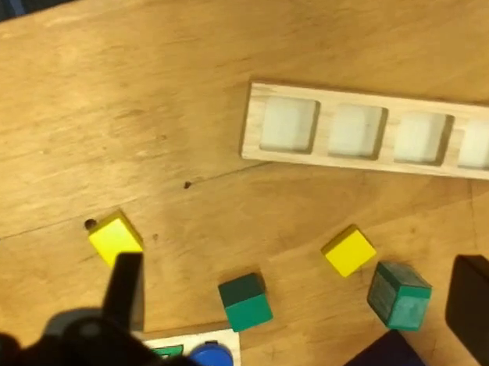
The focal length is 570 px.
> Locate the green block near (243, 291) first; is the yellow block near (115, 239) on its left or right side in the image?
Left.
> From what you can see, is the green block near (243, 291) too wide to fit between fingers opened to 1 cm? Answer yes or no.
Yes.
